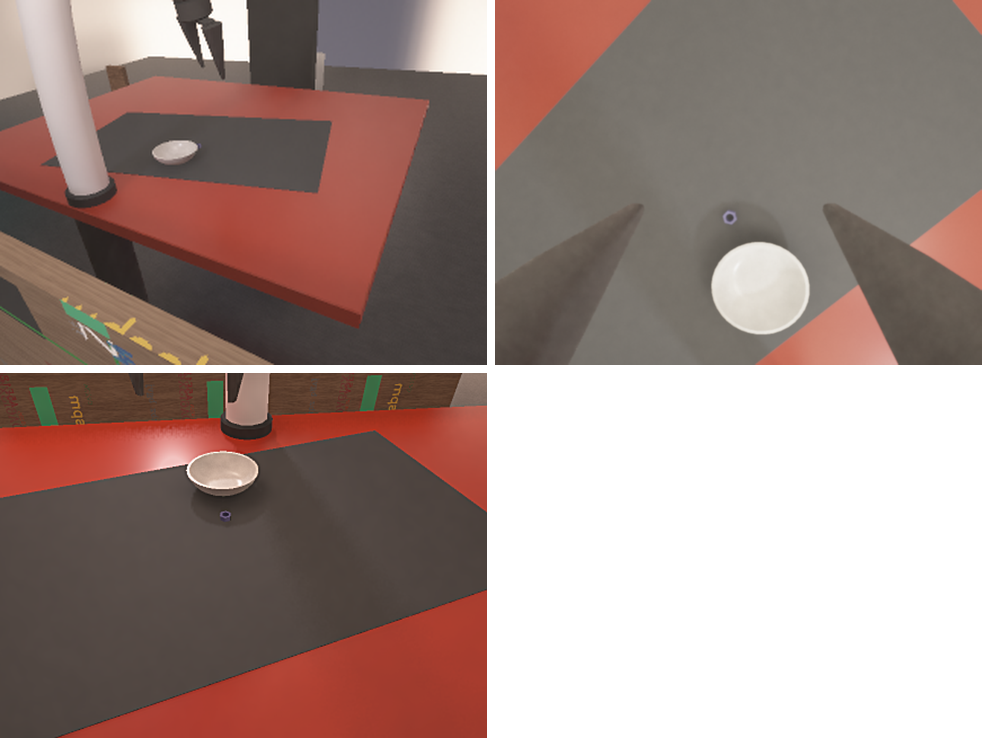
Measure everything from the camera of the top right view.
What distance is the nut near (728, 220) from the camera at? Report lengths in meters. ~0.324 m
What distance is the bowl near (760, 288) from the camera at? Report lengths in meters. ~0.332 m
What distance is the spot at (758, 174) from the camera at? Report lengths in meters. ~0.319 m
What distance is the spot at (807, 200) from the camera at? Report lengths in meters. ~0.318 m
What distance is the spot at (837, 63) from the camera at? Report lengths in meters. ~0.298 m
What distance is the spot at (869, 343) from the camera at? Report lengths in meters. ~0.336 m
